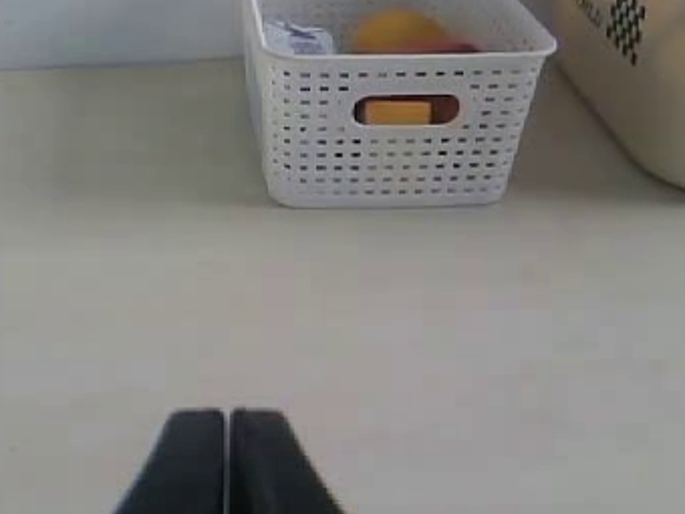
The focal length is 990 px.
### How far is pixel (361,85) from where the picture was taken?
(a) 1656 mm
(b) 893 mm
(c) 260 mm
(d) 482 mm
(d) 482 mm

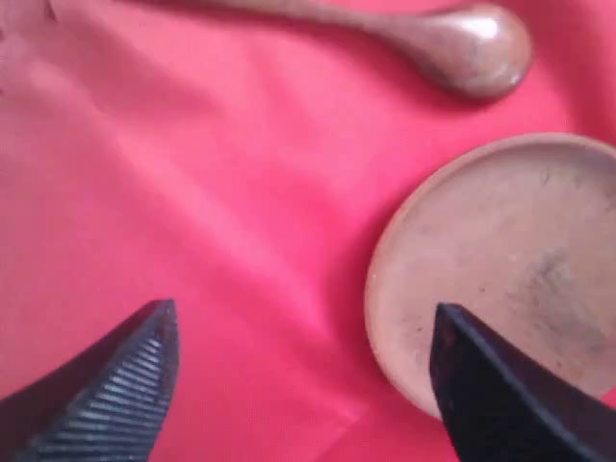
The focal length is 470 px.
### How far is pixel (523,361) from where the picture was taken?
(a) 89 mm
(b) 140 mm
(a) 89 mm

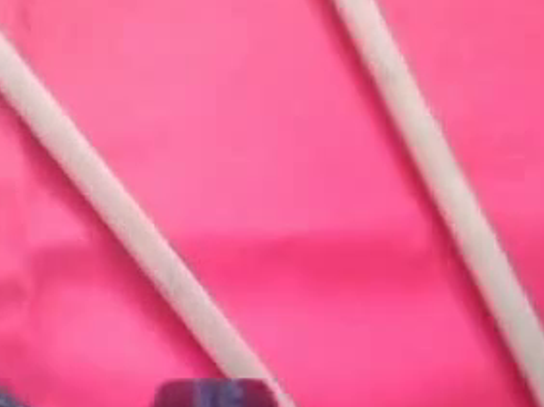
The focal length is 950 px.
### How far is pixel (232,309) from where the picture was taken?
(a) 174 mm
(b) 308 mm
(a) 174 mm

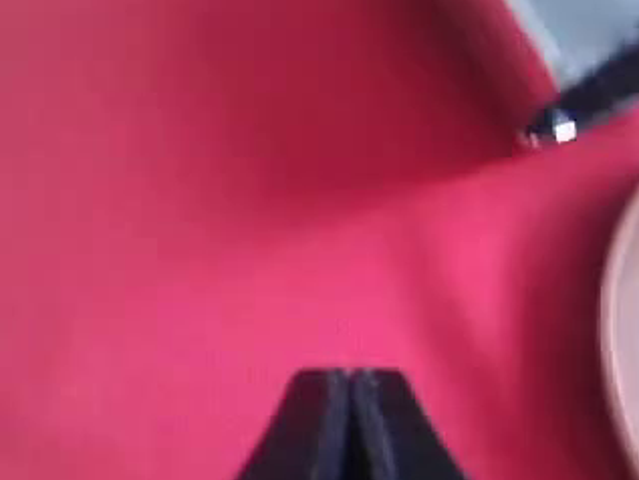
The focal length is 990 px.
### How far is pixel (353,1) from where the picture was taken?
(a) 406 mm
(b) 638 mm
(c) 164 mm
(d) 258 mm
(d) 258 mm

